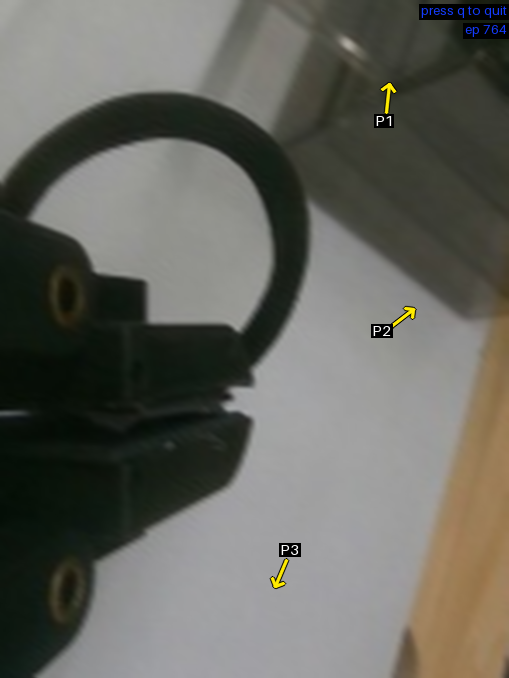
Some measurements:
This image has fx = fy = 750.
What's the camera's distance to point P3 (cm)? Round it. 29 centimeters.
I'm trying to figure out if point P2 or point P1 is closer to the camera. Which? Point P1.
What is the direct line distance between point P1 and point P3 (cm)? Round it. 18 centimeters.
